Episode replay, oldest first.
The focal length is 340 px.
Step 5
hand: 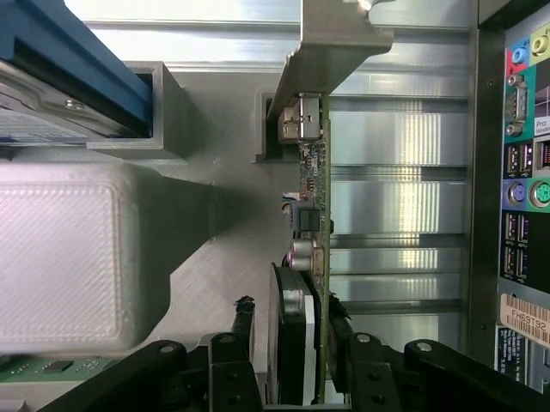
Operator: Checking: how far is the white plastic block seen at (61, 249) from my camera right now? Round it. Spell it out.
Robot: five centimetres
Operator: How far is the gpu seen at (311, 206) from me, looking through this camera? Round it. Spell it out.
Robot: twelve centimetres
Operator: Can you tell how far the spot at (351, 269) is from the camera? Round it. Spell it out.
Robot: twenty centimetres
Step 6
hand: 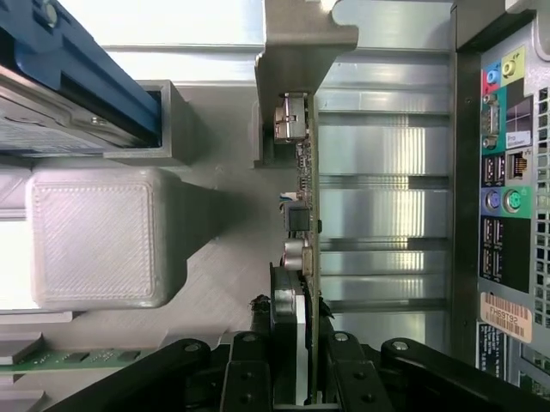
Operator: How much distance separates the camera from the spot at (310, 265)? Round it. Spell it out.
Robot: twelve centimetres
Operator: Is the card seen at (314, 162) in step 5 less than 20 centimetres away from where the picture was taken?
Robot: yep
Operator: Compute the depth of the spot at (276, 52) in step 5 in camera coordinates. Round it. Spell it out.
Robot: nineteen centimetres
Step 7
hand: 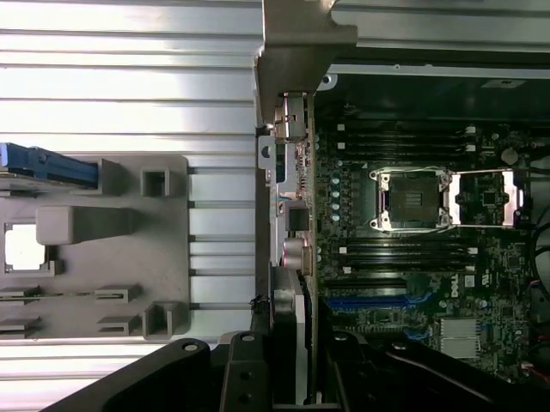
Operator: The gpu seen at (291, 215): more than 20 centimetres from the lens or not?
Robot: nope
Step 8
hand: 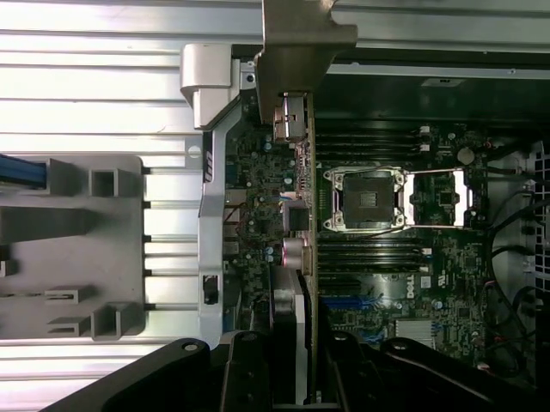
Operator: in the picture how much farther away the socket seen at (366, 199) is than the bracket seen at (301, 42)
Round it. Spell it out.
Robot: twenty-nine centimetres
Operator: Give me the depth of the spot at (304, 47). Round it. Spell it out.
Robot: ten centimetres
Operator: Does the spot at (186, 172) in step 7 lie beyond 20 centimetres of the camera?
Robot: yep
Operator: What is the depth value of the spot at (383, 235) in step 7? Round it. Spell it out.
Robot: thirty-eight centimetres
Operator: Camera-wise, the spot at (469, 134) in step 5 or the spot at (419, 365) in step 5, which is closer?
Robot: the spot at (419, 365) in step 5
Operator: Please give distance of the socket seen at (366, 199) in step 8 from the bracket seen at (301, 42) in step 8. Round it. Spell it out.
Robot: thirty centimetres
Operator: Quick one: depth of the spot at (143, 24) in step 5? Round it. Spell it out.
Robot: nineteen centimetres
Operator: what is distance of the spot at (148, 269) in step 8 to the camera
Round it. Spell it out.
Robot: thirty-nine centimetres
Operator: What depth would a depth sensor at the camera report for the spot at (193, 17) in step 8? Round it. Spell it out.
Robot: forty centimetres
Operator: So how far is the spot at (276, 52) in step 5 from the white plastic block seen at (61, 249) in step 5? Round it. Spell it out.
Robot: seventeen centimetres
